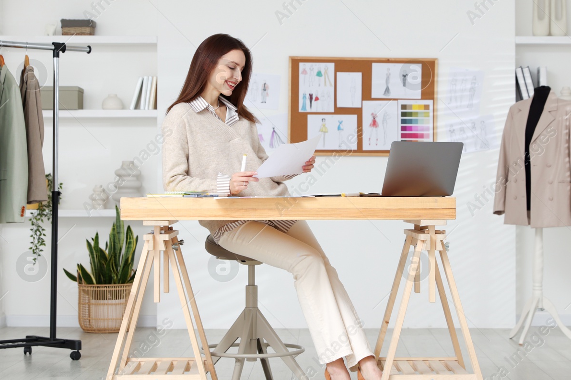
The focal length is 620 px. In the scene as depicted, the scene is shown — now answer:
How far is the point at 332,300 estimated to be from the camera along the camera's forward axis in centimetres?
210

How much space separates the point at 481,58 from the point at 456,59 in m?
0.15

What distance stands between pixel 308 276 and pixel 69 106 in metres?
2.33

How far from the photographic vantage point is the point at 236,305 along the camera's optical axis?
12.2ft

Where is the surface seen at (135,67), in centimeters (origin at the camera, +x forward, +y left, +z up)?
(399, 96, 79)

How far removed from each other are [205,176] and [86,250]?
2.04 m

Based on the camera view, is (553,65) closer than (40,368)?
No

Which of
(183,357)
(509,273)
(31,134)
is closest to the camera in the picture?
(183,357)

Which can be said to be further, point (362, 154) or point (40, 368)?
point (362, 154)

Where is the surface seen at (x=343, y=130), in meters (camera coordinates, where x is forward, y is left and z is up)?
(3.71, -0.35, 0.36)

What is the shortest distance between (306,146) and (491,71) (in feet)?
7.58

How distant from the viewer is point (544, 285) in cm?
383

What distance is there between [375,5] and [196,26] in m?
1.09

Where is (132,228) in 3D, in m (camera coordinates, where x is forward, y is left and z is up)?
(3.91, 0.95, -0.24)

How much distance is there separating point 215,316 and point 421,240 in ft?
6.48

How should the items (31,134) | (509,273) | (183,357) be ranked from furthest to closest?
(509,273), (31,134), (183,357)

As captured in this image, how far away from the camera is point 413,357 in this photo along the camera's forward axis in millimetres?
2308

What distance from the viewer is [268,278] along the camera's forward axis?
3727 mm

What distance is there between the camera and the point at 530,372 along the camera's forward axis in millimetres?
2664

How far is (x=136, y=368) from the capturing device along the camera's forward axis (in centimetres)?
223

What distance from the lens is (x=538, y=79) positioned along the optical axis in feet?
12.3

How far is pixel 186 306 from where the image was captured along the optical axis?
2067 mm
